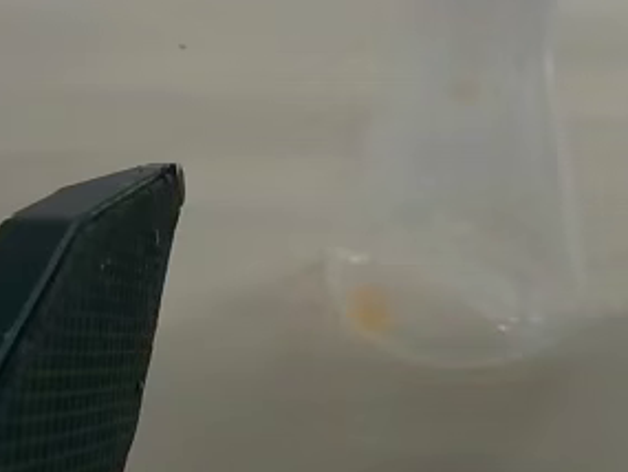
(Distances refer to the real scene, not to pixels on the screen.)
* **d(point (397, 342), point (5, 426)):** 20 cm.
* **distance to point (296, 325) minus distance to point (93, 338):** 19 cm.
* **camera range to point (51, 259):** 7 cm.
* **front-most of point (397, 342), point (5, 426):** Point (5, 426).
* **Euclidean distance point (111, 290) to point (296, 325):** 19 cm.
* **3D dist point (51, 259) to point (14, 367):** 1 cm.
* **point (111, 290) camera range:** 8 cm.
